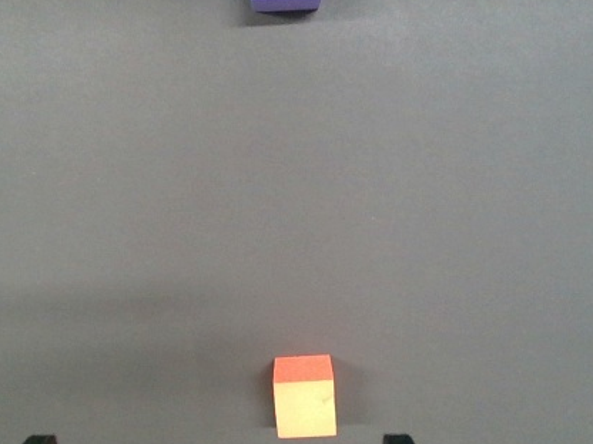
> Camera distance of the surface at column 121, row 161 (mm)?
560
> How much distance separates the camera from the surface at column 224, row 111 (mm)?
554
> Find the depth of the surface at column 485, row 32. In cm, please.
54.6
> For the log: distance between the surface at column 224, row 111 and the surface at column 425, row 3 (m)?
0.213
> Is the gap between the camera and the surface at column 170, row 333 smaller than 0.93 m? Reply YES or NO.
YES
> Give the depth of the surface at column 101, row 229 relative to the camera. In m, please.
0.573
